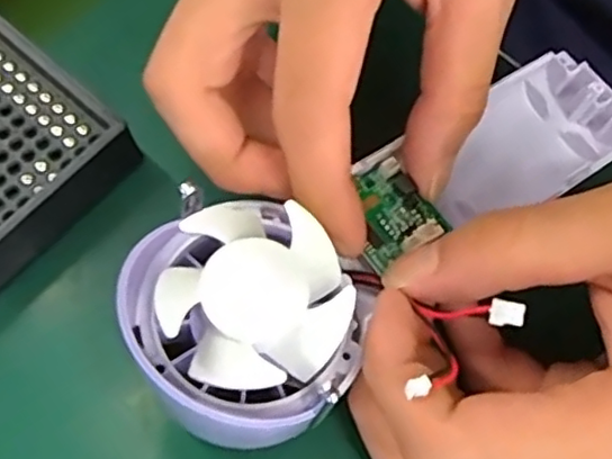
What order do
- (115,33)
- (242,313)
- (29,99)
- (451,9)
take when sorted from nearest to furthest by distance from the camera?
(242,313), (451,9), (29,99), (115,33)

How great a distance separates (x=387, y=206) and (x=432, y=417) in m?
0.07

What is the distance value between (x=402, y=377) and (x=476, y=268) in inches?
1.34

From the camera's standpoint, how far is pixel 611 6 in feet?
0.96

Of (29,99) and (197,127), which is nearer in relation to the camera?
(197,127)

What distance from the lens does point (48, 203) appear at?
20.0 centimetres

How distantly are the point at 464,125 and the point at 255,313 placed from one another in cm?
8.1

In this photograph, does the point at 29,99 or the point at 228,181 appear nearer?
the point at 228,181

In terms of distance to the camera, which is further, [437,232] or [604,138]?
[604,138]

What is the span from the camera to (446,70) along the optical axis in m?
0.19

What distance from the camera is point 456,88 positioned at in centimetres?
19.0

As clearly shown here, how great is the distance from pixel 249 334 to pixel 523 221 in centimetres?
7.3

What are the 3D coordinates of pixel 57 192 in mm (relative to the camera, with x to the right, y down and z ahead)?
(-74, -11, 201)

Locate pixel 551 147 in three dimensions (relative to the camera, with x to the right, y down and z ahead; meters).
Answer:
(0.084, -0.028, 0.232)

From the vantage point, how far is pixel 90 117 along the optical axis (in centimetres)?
22.0

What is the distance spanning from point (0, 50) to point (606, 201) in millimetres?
194

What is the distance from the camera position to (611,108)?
22.9cm

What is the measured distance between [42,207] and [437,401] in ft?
0.41

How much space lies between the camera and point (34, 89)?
22.2cm

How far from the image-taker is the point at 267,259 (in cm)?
17.0

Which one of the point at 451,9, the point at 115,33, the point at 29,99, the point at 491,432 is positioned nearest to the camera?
the point at 491,432

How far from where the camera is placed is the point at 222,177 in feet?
0.61

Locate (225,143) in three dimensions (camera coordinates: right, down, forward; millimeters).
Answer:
(-22, -23, 181)
